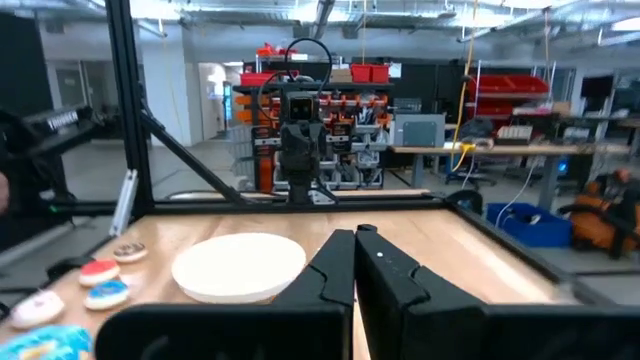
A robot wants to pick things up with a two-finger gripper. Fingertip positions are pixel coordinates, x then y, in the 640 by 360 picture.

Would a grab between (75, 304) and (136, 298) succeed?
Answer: Yes

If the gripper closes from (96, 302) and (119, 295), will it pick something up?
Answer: No

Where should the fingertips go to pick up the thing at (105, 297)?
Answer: [[74, 308], [137, 290]]

